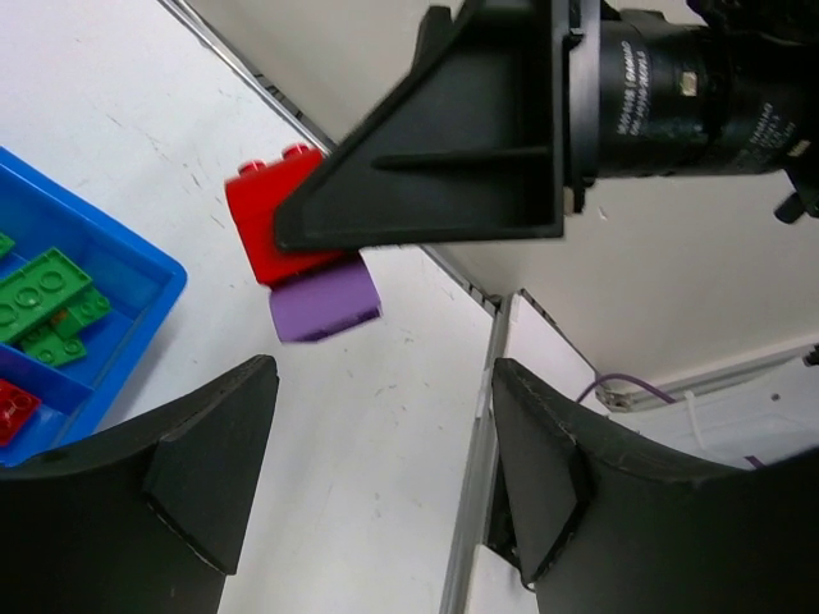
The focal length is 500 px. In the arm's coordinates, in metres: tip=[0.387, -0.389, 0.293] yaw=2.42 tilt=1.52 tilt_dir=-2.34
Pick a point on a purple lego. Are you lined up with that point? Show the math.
Purple lego: pixel (314, 307)
Where the gripper would land if lowered straight down: (104, 521)
Gap right in the picture ≈ -0.023 m, after correcting for the viewing angle (in raw pixels, the point is right of the landing spot)
Gap up in the picture ≈ 0.013 m
Picture right, in the arm's axes = (cos(yaw), sin(yaw)) = (cos(2.42), sin(2.42)) = (-0.751, 0.661)
Picture up, in the arm's axes = (-sin(yaw), cos(yaw)) = (-0.661, -0.751)
Move = gap right × picture right + gap up × picture up = -0.023 × (-0.751, 0.661) + 0.013 × (-0.661, -0.751) = (0.009, -0.025) m
New position = tip + move = (0.387, -0.389) + (0.009, -0.025) = (0.396, -0.414) m
Length of the move = √(0.009² + (-0.025)²) = 0.027 m
Lined up (within 0.02 m)? 0.027 ≥ 0.02, so no
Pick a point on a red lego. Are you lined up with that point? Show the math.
Red lego: pixel (21, 412)
Where the gripper would land if lowered straight down: (104, 521)
Gap right in the picture ≈ -0.069 m
Gap up in the picture ≈ 0.046 m
Picture right, in the arm's axes = (cos(yaw), sin(yaw)) = (cos(2.42), sin(2.42)) = (-0.751, 0.661)
Picture up, in the arm's axes = (-sin(yaw), cos(yaw)) = (-0.661, -0.751)
Move = gap right × picture right + gap up × picture up = -0.069 × (-0.751, 0.661) + 0.046 × (-0.661, -0.751) = (0.021, -0.080) m
New position = tip + move = (0.387, -0.389) + (0.021, -0.080) = (0.408, -0.469) m
Length of the move = √(0.021² + (-0.080)²) = 0.083 m
Lined up (within 0.02 m)? 0.083 ≥ 0.02, so no
